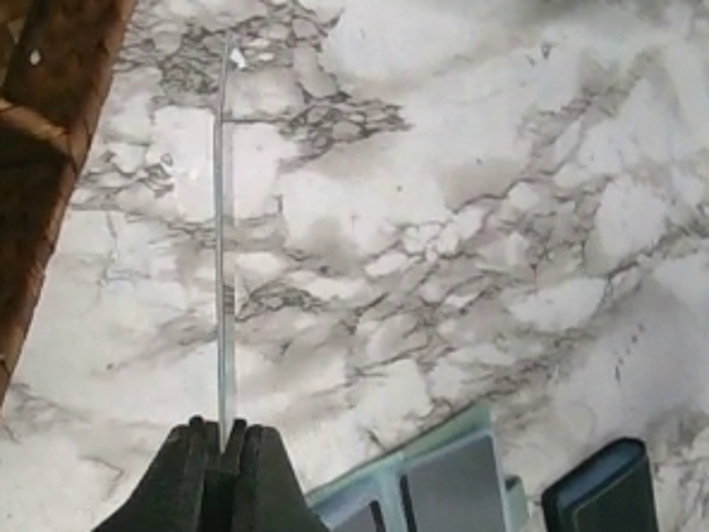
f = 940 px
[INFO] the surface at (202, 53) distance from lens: 346 millimetres
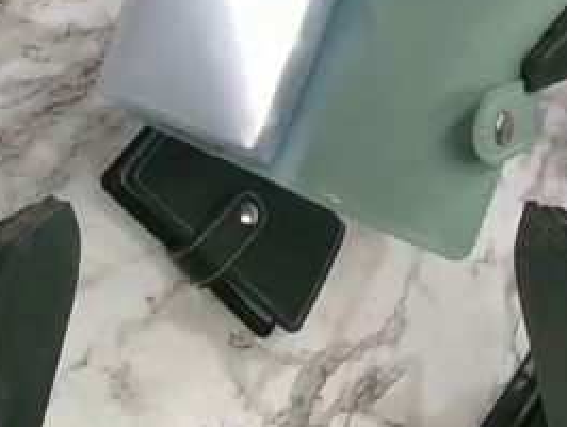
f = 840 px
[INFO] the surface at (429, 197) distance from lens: 244 millimetres
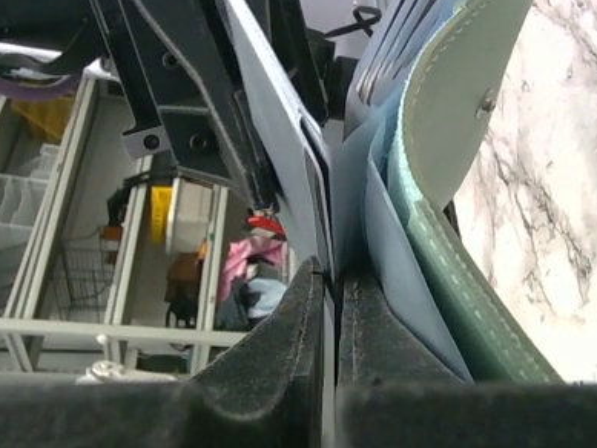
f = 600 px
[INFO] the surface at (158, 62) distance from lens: 212 millimetres
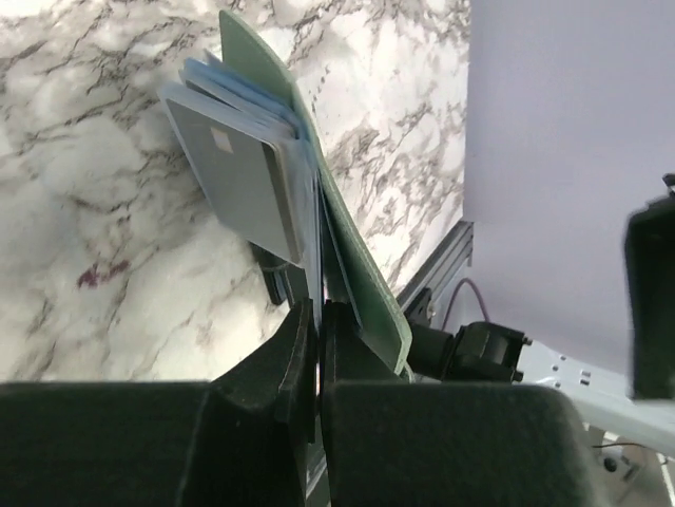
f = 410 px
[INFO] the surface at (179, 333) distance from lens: 238 millimetres
